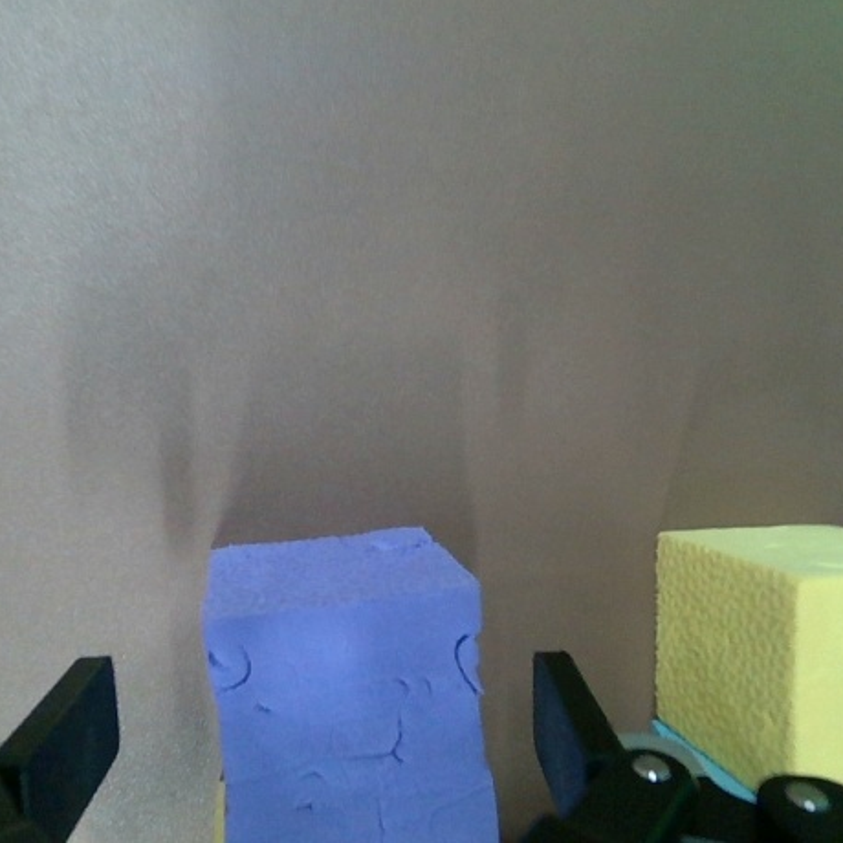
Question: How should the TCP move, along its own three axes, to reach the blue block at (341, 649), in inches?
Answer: right by 0.2 / up by 0.6 / back by 1.0

